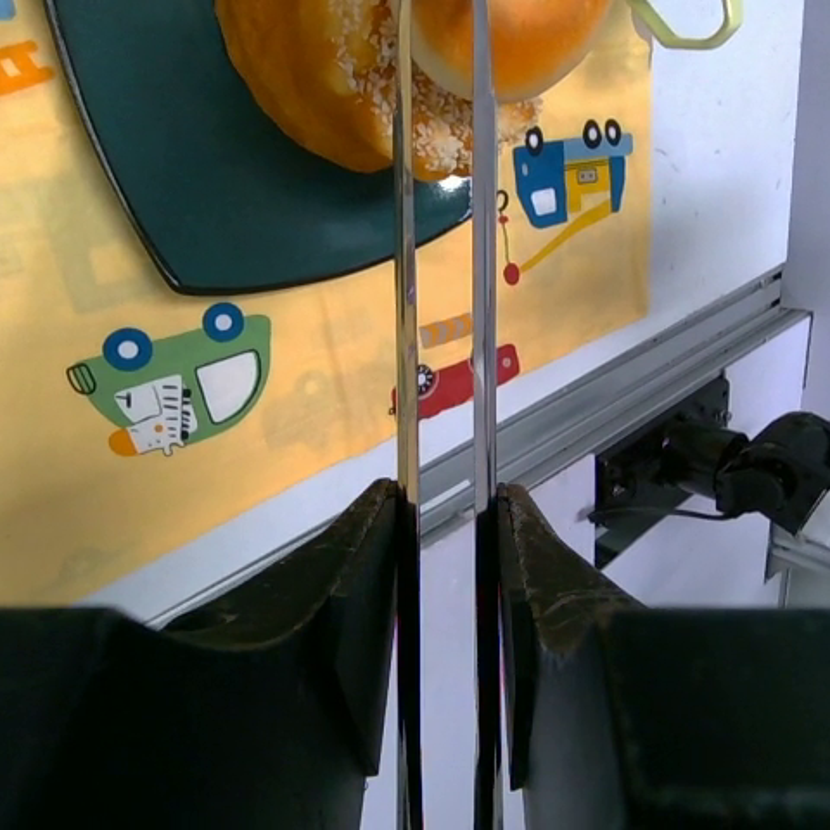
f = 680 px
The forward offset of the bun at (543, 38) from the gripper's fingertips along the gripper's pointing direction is 6.0 in.
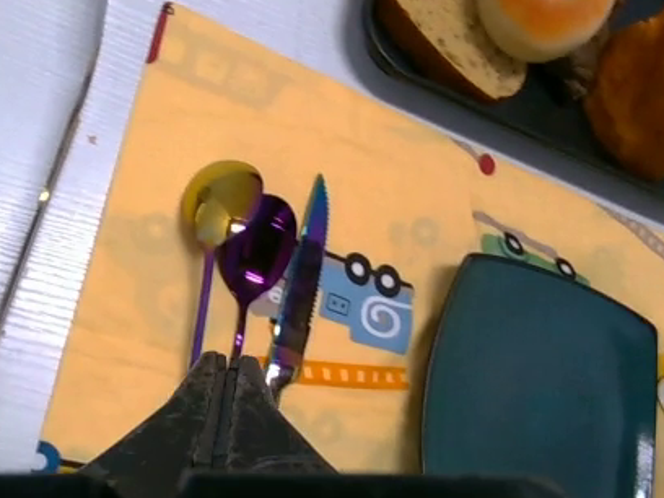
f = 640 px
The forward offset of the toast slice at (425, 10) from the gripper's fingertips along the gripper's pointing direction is 11.7 in.
